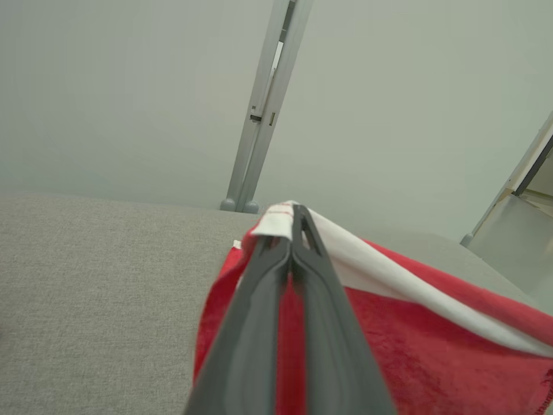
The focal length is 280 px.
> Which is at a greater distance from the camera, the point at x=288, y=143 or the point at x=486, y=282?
I think the point at x=288, y=143.
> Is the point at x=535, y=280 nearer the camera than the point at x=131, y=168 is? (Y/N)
N.
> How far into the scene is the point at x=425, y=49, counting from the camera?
Roughly 28.0 inches from the viewpoint.
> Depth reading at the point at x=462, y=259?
It's about 23.8 inches away.
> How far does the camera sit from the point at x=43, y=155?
The point at x=43, y=155 sits about 24.0 inches away.
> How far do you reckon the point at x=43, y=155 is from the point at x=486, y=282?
Close to 38.1 inches.
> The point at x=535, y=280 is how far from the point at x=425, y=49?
66.2 inches
